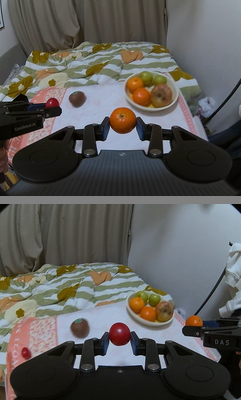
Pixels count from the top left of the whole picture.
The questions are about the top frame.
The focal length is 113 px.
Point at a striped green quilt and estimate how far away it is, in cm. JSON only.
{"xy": [93, 63], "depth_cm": 97.5}
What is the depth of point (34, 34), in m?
1.071
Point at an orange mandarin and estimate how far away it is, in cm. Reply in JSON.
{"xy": [122, 122], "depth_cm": 12.3}
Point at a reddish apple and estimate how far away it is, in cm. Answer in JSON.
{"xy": [161, 95], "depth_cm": 32.0}
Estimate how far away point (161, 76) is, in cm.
40.3
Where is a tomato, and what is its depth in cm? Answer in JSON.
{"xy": [52, 103], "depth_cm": 18.0}
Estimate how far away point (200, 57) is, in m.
0.730
